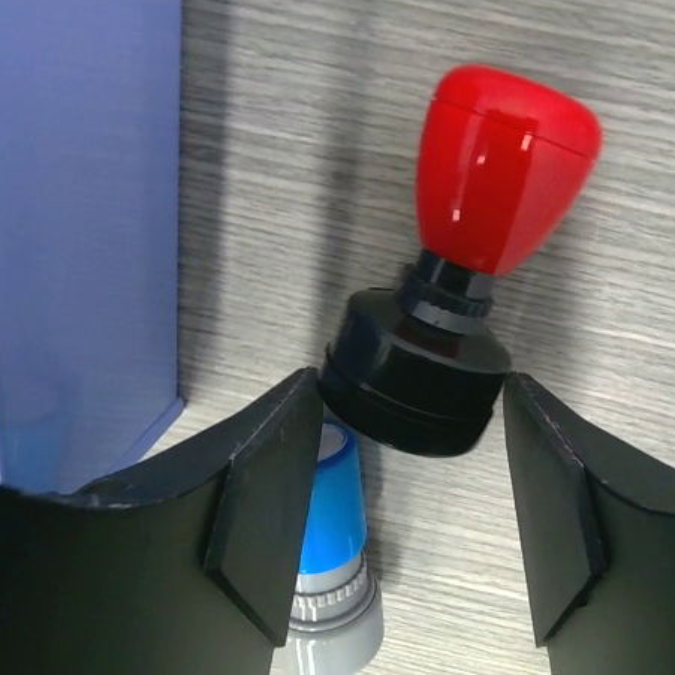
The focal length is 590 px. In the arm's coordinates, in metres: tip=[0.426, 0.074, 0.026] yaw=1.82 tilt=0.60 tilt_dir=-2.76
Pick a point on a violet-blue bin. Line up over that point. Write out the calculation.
Violet-blue bin: pixel (75, 181)
Going straight down, the gripper lands at: (410, 386)
Error right in the picture: about -0.056 m
Error up in the picture: about 0.052 m
Picture right, in the arm's axes = (cos(yaw), sin(yaw)) = (cos(1.82), sin(1.82)) = (-0.247, 0.969)
Picture up, in the arm's axes = (-sin(yaw), cos(yaw)) = (-0.969, -0.247)
Move = error right * picture right + error up * picture up = -0.056 * (-0.247, 0.969) + 0.052 * (-0.969, -0.247) = (-0.037, -0.067) m
Target = tip + move = (0.426, 0.074) + (-0.037, -0.067) = (0.389, 0.007) m
Distance to move = sqrt((-0.037)^2 + (-0.067)^2) = 0.077 m
Already lined up (within 0.02 m)? 0.077 >= 0.02, so no
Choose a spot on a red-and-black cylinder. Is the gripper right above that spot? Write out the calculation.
Red-and-black cylinder: pixel (464, 301)
Going straight down, the gripper lands at: (410, 386)
Error right in the picture: about 0.013 m
Error up in the picture: about 0.026 m
Picture right, in the arm's axes = (cos(yaw), sin(yaw)) = (cos(1.82), sin(1.82)) = (-0.247, 0.969)
Picture up, in the arm's axes = (-sin(yaw), cos(yaw)) = (-0.969, -0.247)
Move = error right * picture right + error up * picture up = 0.013 * (-0.247, 0.969) + 0.026 * (-0.969, -0.247) = (-0.028, 0.006) m
Target = tip + move = (0.426, 0.074) + (-0.028, 0.006) = (0.398, 0.080) m
Distance to move = sqrt((-0.028)^2 + 0.006^2) = 0.029 m
Lined up (within 0.02 m)? 0.029 >= 0.02, so no
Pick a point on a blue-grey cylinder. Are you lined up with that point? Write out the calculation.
Blue-grey cylinder: pixel (327, 556)
Going straight down, the gripper lands at: (410, 386)
Error right in the picture: about -0.019 m
Error up in the picture: about -0.039 m
Picture right, in the arm's axes = (cos(yaw), sin(yaw)) = (cos(1.82), sin(1.82)) = (-0.247, 0.969)
Picture up, in the arm's axes = (-sin(yaw), cos(yaw)) = (-0.969, -0.247)
Move = error right * picture right + error up * picture up = -0.019 * (-0.247, 0.969) + (-0.039) * (-0.969, -0.247) = (0.042, -0.009) m
Target = tip + move = (0.426, 0.074) + (0.042, -0.009) = (0.468, 0.065) m
Distance to move = sqrt(0.042^2 + (-0.009)^2) = 0.043 m
Lined up (within 0.02 m)? 0.043 >= 0.02, so no
